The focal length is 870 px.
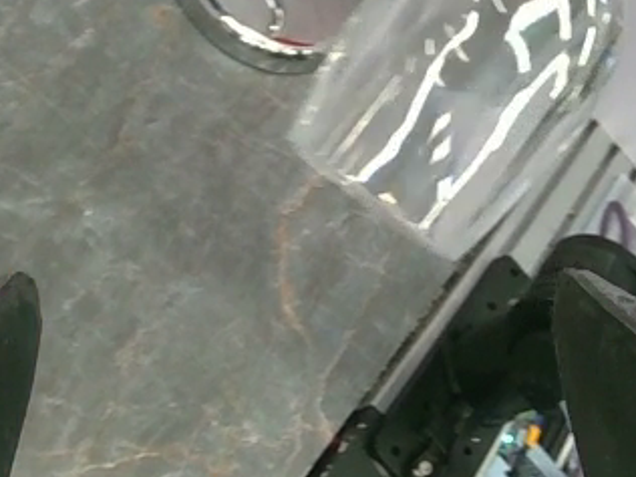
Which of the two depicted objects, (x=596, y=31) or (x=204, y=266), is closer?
(x=596, y=31)

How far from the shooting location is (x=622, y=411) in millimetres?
117

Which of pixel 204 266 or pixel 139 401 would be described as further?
pixel 204 266

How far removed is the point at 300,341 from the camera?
0.534 metres

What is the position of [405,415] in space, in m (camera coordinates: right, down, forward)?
(0.054, 0.109, 0.546)

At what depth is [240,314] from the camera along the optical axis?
0.517 m

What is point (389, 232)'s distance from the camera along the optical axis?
60.3 cm

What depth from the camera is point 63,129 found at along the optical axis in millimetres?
496

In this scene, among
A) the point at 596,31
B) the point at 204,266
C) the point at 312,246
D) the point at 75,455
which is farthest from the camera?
the point at 312,246

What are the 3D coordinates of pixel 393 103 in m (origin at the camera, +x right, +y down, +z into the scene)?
(0.020, -0.036, 0.230)

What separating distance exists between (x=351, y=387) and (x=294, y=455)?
60 mm

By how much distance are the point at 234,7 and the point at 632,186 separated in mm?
408

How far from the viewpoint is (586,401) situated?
0.132m

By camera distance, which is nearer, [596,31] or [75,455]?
[596,31]

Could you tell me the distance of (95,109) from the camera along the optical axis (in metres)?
0.511

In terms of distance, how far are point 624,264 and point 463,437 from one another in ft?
0.508

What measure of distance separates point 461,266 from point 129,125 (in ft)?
0.853

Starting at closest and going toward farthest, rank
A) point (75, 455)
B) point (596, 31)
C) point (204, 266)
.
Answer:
point (596, 31) < point (75, 455) < point (204, 266)

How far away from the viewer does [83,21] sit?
0.528 meters

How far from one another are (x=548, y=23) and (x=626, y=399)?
137mm

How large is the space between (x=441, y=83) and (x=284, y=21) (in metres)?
0.389

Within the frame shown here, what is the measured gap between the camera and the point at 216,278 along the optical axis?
1.696ft

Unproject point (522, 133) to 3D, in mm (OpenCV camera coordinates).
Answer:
(54, -28, 230)
